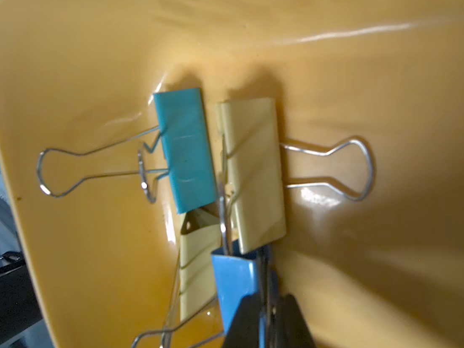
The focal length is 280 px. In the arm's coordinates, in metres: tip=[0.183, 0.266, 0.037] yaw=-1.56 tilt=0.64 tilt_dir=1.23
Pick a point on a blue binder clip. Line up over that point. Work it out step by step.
Blue binder clip: pixel (235, 276)
Where the gripper would land: (307, 269)
Offset right in the image ≈ -0.017 m
Offset up in the image ≈ 0.003 m
Image right, in the arm's axes = (cos(yaw), sin(yaw)) = (cos(-1.56), sin(-1.56)) = (0.011, -1.000)
Image up, in the arm's axes = (-sin(yaw), cos(yaw)) = (1.000, 0.011)
Move = offset right × image right + offset up × image up = -0.017 × (0.011, -1.000) + 0.003 × (1.000, 0.011) = (0.003, 0.017) m
Goal = tip + move = (0.183, 0.266) + (0.003, 0.017) = (0.186, 0.283) m
Length of the move = √(0.003² + 0.017²) = 0.017 m
Lined up already (within 0.02 m)? 0.017 < 0.02, so yes
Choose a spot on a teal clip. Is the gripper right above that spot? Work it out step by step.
Teal clip: pixel (185, 149)
Where the gripper would land: (307, 269)
Offset right in the image ≈ -0.052 m
Offset up in the image ≈ 0.042 m
Image right, in the arm's axes = (cos(yaw), sin(yaw)) = (cos(-1.56), sin(-1.56)) = (0.011, -1.000)
Image up, in the arm's axes = (-sin(yaw), cos(yaw)) = (1.000, 0.011)
Move = offset right × image right + offset up × image up = -0.052 × (0.011, -1.000) + 0.042 × (1.000, 0.011) = (0.041, 0.052) m
Goal = tip + move = (0.183, 0.266) + (0.041, 0.052) = (0.224, 0.318) m
Length of the move = √(0.041² + 0.052²) = 0.066 m
Lined up (within 0.02 m)? 0.066 ≥ 0.02, so no
